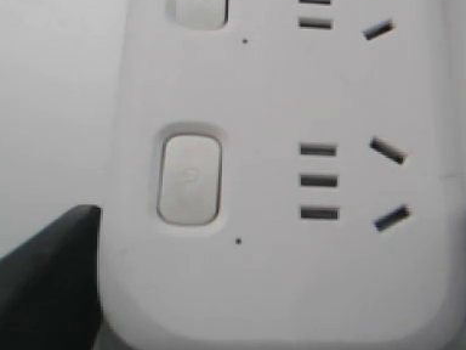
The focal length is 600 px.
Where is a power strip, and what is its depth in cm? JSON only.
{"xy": [285, 225], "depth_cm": 10.9}
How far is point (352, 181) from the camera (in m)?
0.113
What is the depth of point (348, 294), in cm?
10.5
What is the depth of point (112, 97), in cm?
14.6
